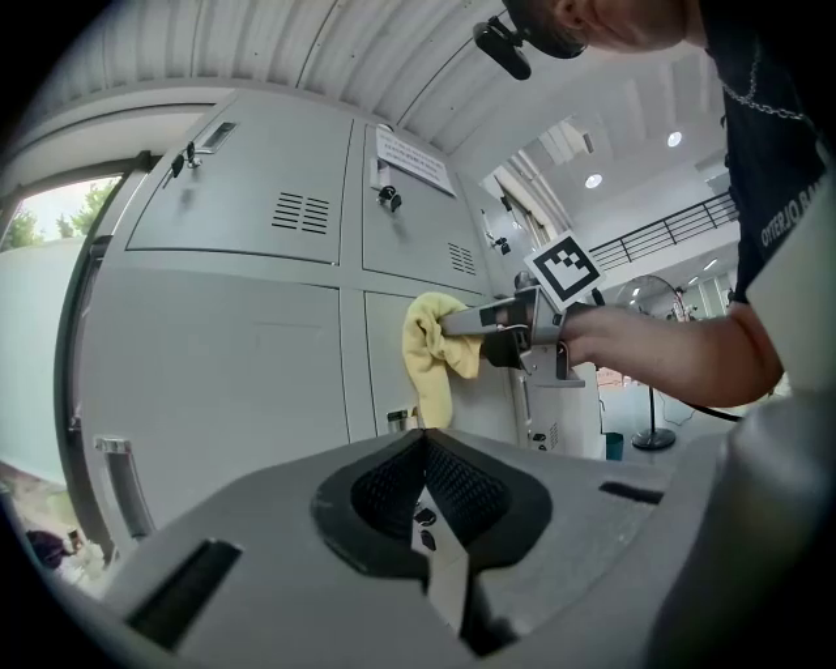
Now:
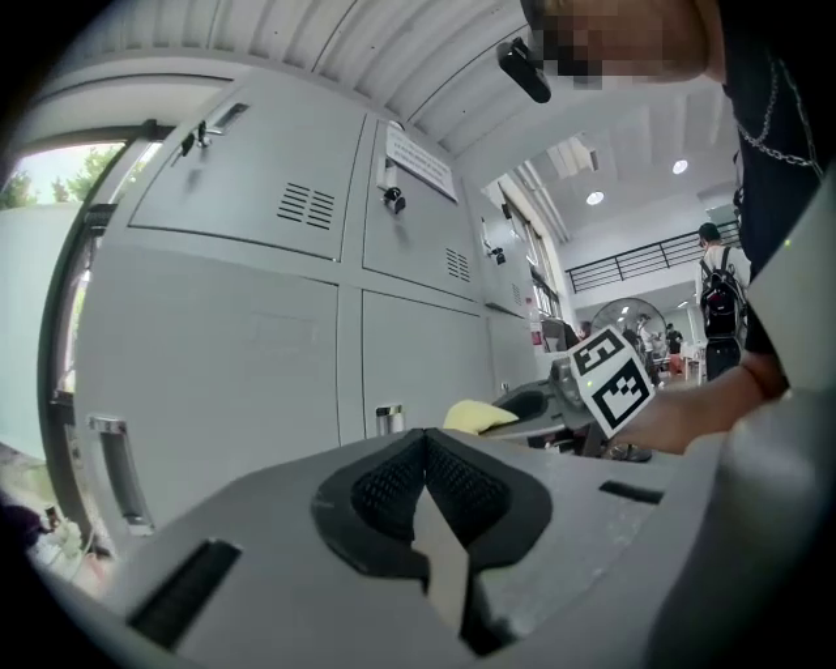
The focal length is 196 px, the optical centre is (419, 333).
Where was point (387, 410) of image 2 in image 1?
[401, 414]
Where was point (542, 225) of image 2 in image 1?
[543, 213]
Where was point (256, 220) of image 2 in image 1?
[251, 231]
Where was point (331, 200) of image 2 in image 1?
[325, 205]
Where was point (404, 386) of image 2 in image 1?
[414, 386]
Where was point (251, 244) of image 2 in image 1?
[248, 256]
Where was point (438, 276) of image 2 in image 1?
[442, 271]
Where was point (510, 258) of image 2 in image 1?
[514, 247]
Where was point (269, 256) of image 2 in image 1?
[267, 265]
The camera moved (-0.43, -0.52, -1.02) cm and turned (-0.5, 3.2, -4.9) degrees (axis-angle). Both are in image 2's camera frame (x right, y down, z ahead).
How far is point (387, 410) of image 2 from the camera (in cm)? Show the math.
Match in image 1: (401, 414)
Lens distortion: small
With the camera's turn undone = (401, 414) rotated by (0.5, -3.2, 4.9) degrees = (383, 410)
Disparity in x = 383 - 387 = -4 px, too small to triangulate
Estimated depth ≈ 23.8 cm
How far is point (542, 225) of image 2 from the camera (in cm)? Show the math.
Match in image 1: (543, 213)
Lens distortion: too large to triangulate
Estimated depth ≈ 443.1 cm
